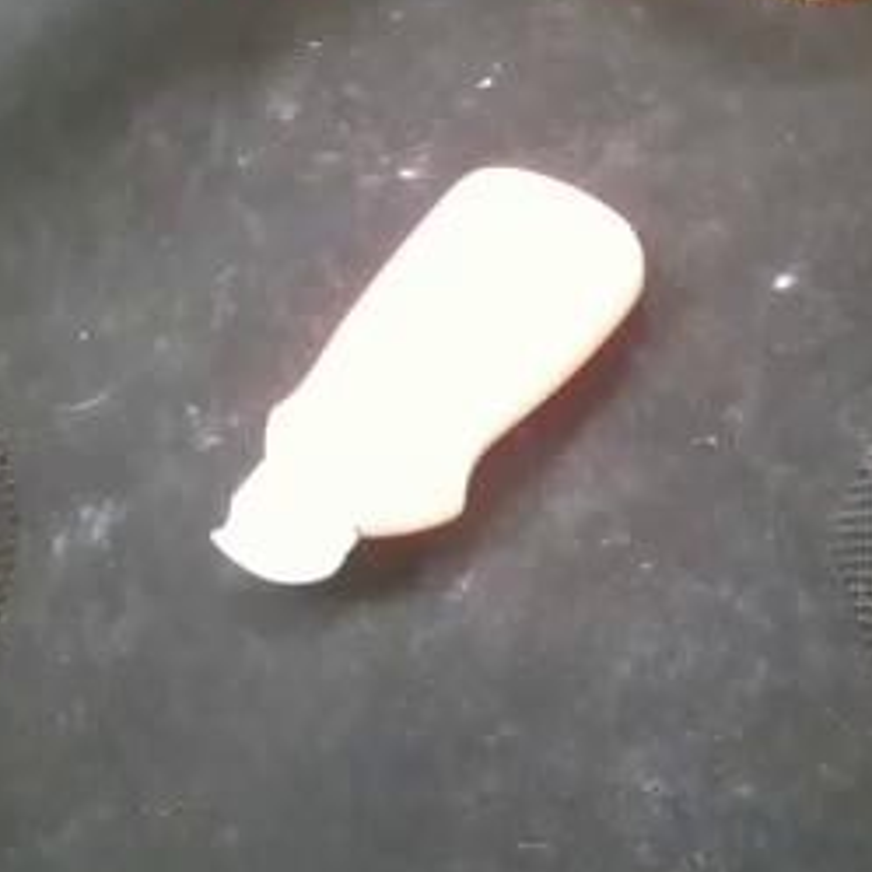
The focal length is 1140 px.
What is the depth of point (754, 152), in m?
0.29
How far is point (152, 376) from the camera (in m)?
0.33
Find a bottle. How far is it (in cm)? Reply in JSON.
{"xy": [453, 355], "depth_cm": 26.3}
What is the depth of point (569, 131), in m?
0.32
